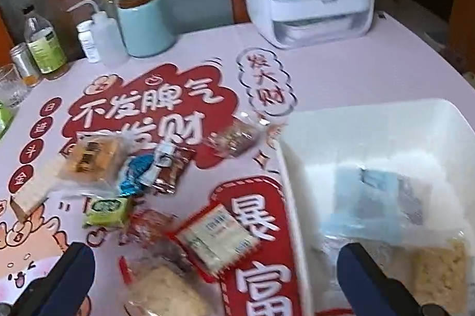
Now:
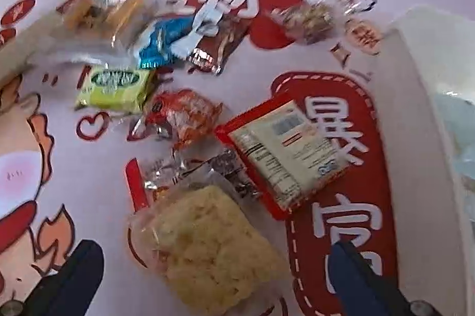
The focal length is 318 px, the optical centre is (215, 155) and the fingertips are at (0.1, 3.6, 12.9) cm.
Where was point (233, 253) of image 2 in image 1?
[178, 304]
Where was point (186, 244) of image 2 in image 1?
[151, 301]
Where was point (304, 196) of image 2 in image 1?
[226, 267]
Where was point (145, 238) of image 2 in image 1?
[131, 302]
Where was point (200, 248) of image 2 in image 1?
[159, 302]
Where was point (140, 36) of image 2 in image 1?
[119, 173]
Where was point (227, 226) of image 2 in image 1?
[173, 289]
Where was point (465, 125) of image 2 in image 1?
[350, 194]
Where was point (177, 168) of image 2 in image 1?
[147, 259]
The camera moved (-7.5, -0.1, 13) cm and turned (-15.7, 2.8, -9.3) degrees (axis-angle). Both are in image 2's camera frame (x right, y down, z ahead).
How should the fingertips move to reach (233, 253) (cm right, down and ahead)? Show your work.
In image 1: (178, 304)
Lens distortion: too large to triangulate
Depth ≈ 17.0 cm
Right of the camera ≈ 1.0 cm
Down from the camera ≈ 5.4 cm
Offset = (right, down, depth) - fingertips = (1.0, 5.4, 17.0) - (0.1, 3.6, 12.9) = (0.9, 1.8, 4.1) cm
Would the fingertips close on that exact spot? no
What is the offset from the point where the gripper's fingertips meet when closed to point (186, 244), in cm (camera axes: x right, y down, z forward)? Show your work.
In image 1: (151, 301)
Lens distortion: too large to triangulate
Depth ≈ 17.1 cm
Right of the camera ≈ -1.6 cm
Down from the camera ≈ 5.0 cm
Offset = (right, down, depth) - fingertips = (-1.6, 5.0, 17.1) - (0.1, 3.6, 12.9) = (-1.7, 1.4, 4.2) cm
Would the fingertips close on that exact spot? no
